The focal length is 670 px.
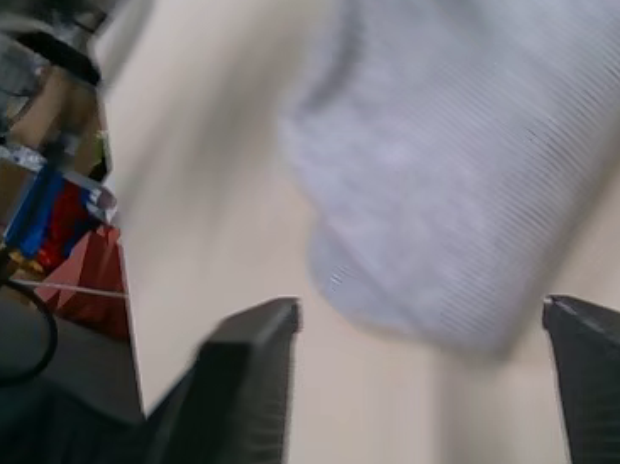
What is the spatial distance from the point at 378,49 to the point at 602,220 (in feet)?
0.271

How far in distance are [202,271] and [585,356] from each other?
22.7 centimetres

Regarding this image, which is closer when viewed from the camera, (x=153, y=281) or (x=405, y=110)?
(x=405, y=110)

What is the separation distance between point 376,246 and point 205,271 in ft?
0.456

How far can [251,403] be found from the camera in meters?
0.072

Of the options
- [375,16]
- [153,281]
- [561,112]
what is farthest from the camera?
[153,281]

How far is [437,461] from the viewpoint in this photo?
0.481 ft

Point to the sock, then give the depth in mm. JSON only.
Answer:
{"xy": [480, 168], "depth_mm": 149}

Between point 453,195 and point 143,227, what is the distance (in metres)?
0.249

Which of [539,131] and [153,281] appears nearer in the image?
[539,131]

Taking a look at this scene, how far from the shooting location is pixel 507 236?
0.142m

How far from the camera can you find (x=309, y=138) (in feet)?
0.649

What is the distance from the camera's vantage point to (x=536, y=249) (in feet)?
0.456

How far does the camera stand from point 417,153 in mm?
165

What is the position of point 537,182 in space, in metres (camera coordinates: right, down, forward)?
(0.049, -0.011, 0.139)

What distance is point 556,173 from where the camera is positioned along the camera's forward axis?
0.138 meters

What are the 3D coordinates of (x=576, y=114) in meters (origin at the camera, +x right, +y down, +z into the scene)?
(0.057, -0.025, 0.138)

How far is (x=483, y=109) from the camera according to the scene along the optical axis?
0.501 ft
